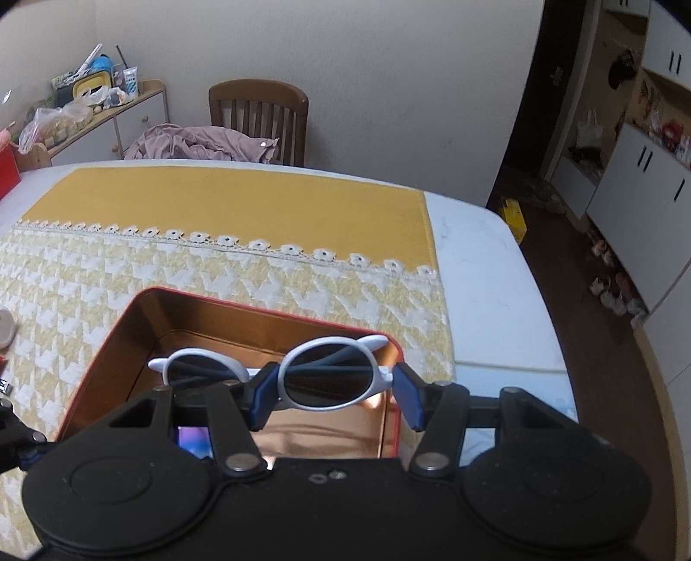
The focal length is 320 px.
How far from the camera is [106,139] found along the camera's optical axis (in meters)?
0.698

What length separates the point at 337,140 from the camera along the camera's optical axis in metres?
1.054

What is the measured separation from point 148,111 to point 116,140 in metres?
0.195

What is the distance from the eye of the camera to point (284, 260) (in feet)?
1.029

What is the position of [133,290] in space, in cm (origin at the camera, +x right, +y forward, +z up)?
(-20.4, 27.3, 0.5)

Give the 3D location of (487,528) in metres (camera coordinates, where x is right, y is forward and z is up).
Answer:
(0.024, 0.038, -0.038)

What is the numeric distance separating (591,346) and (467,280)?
1.425 metres

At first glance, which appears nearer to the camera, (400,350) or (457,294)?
(400,350)

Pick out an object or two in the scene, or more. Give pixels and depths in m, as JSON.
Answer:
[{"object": "white table", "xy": [488, 268], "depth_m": 0.341}, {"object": "wooden chair", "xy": [259, 117], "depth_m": 0.957}]

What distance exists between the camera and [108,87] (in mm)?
712

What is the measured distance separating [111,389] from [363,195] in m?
0.360

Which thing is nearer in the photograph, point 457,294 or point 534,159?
point 457,294

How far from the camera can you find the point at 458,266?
33.6 centimetres

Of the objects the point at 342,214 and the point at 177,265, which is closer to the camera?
the point at 177,265

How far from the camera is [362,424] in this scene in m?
0.208

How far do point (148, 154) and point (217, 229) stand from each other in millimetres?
687

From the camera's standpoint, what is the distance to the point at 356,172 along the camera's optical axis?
3.727 feet

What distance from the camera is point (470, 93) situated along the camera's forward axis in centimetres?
85.2
